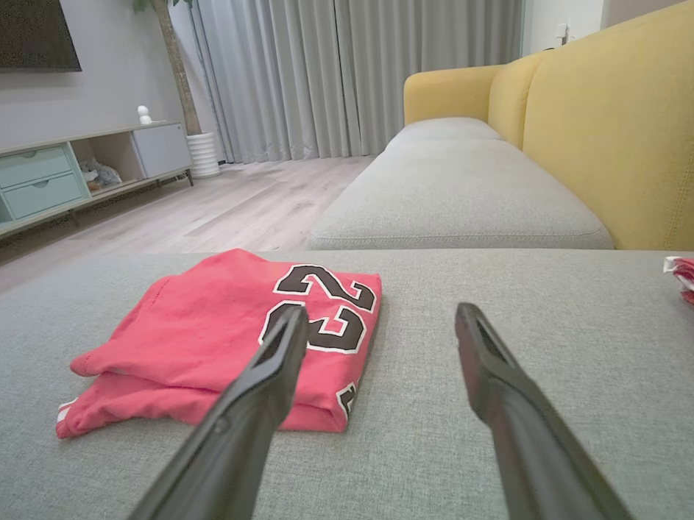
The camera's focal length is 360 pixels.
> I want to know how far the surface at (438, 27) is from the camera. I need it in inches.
Roughly 125.9 in
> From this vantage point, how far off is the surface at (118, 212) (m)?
Roughly 2.538 m
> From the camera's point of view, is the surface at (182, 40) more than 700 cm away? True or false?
False
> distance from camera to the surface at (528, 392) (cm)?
Roughly 6.8 cm
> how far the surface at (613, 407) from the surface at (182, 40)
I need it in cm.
Roughly 433.1 cm
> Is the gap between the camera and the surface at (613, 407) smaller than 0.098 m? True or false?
False
